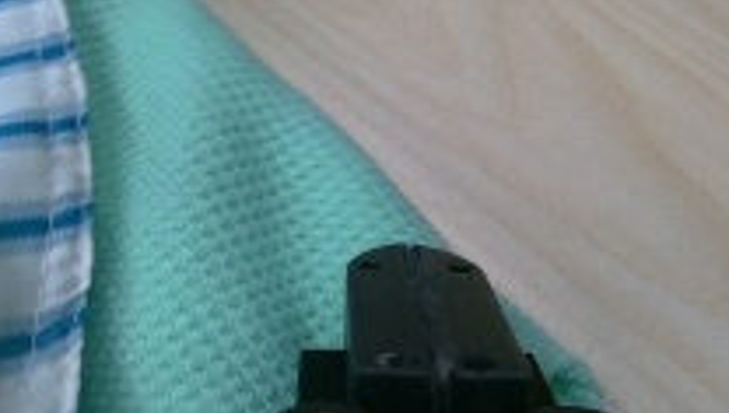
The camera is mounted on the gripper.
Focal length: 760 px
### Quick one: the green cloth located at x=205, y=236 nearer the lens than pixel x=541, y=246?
yep

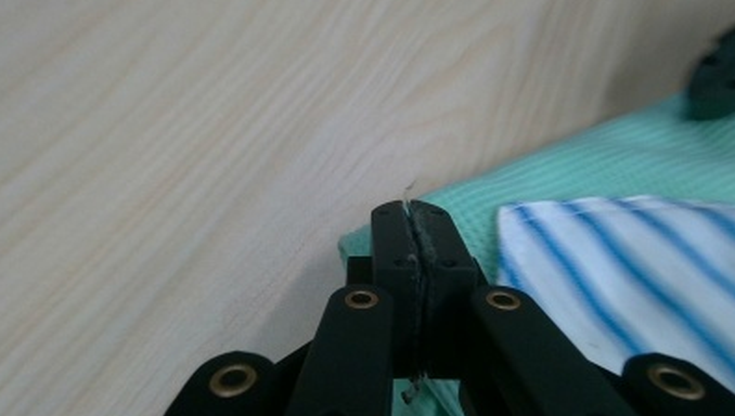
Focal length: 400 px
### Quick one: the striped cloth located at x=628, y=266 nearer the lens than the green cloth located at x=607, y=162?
yep

